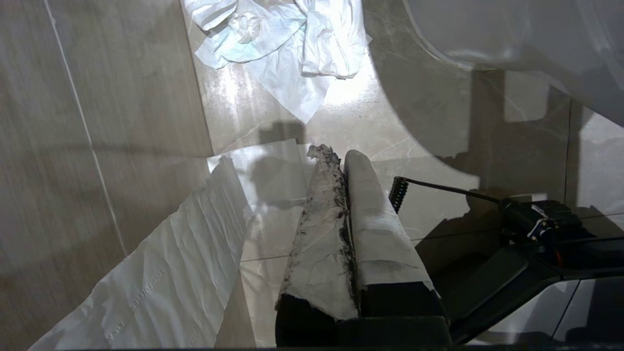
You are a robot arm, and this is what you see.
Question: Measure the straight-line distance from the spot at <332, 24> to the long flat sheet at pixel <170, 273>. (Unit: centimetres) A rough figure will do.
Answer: 42 centimetres

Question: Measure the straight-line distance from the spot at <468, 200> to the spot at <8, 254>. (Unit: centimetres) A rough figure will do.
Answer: 62 centimetres

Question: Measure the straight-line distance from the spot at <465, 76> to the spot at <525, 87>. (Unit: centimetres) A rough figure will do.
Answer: 11 centimetres

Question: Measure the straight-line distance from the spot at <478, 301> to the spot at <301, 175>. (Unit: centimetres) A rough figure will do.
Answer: 33 centimetres

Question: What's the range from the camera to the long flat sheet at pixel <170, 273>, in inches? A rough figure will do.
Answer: 8 inches

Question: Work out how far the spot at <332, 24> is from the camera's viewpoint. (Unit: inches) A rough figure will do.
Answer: 19 inches

